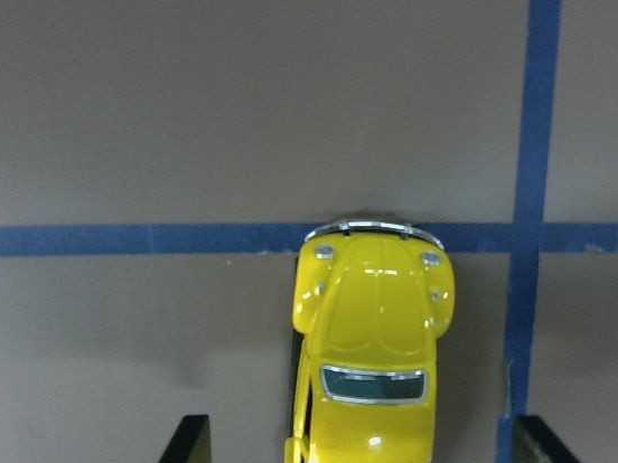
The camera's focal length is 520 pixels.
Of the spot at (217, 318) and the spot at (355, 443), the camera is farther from the spot at (217, 318).
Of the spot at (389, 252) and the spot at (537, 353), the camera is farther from the spot at (537, 353).
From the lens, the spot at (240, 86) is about 159mm away.
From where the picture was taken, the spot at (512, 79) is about 160mm away.
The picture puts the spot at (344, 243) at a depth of 152mm.
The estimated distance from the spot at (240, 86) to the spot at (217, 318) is 74mm.
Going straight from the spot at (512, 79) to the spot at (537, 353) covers 92mm.
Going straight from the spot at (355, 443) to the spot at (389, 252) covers 54mm.
